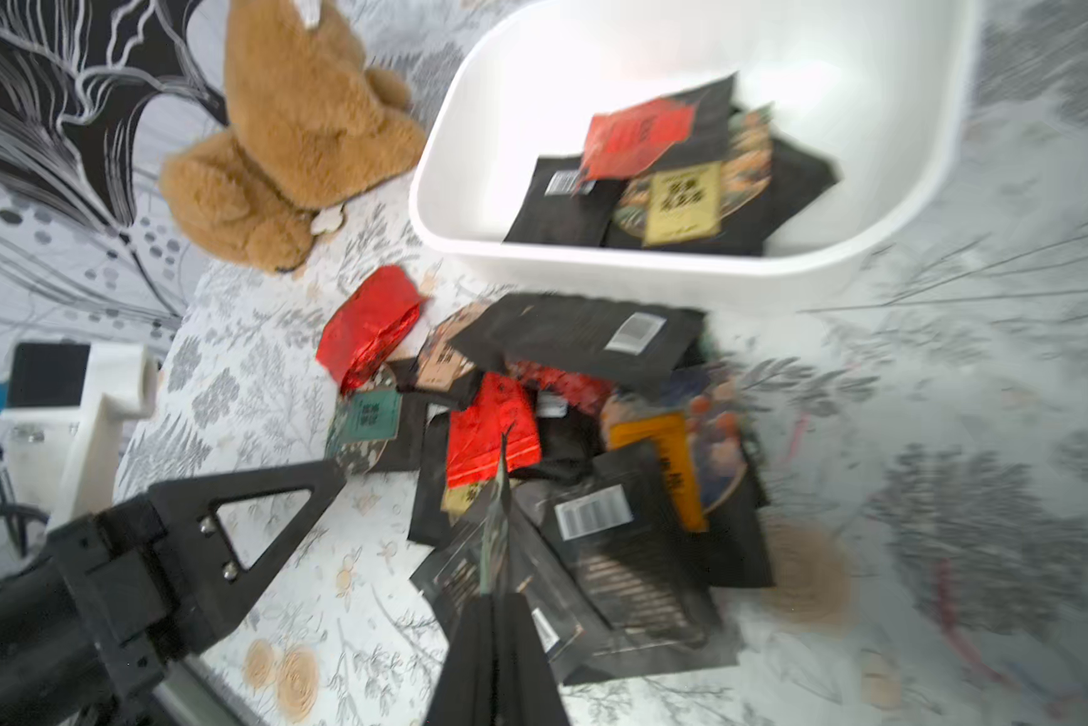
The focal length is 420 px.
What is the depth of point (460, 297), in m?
0.307
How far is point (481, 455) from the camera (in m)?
0.219
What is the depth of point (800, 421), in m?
0.190
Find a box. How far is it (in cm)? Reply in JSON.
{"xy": [549, 261], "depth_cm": 20.2}
